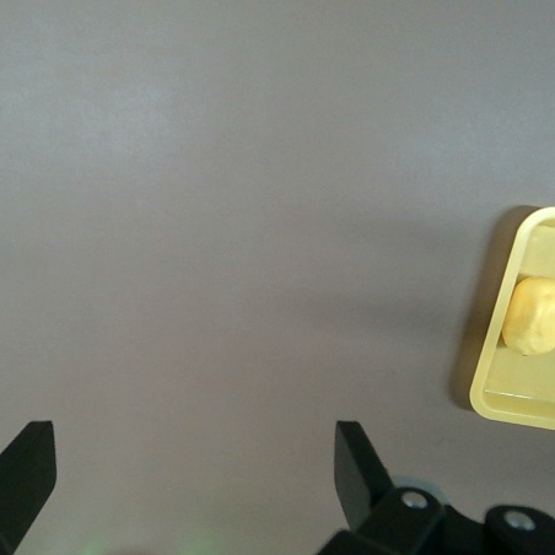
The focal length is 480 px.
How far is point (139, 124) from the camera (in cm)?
55.2
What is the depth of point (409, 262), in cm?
56.4
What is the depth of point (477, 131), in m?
0.527
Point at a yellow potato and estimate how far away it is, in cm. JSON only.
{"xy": [539, 307], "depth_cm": 53.1}
